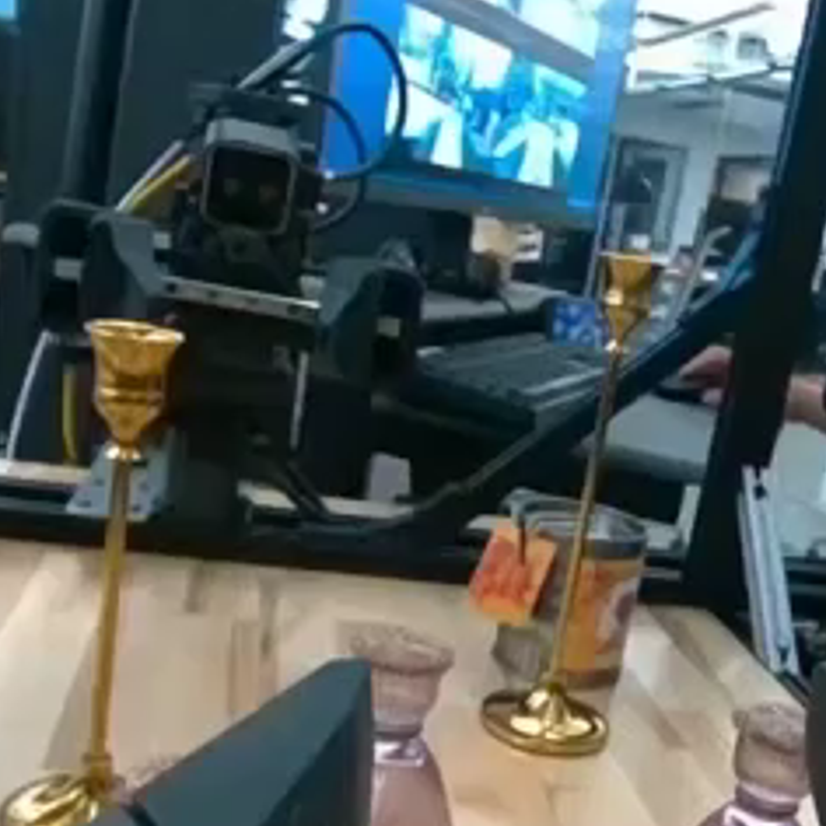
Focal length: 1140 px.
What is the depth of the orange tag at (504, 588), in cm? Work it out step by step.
Physical size ≈ 4.4 cm
Endpoints: (493, 619), (525, 537)
Apparent size = √((525 - 493)² + (619 - 537)²) = 88 px
Depth = focal length × physical size / apparent size = 1140 × 4.4 / 88 = 57.0 cm
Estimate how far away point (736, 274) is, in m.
0.728
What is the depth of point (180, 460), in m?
0.617
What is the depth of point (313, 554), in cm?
65.6
